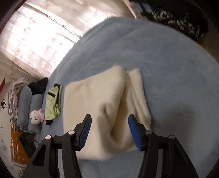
- depth of the spot at (x=82, y=73) (inches): 18.4
- the spot at (x=129, y=25) distance to camera (inches): 15.6
- the spot at (x=135, y=33) z distance from camera (inches): 13.4
- front-most of the spot at (x=53, y=105), the spot at (x=122, y=57): spot at (x=122, y=57)
- camera range to the spot at (x=85, y=71) (inches): 18.0
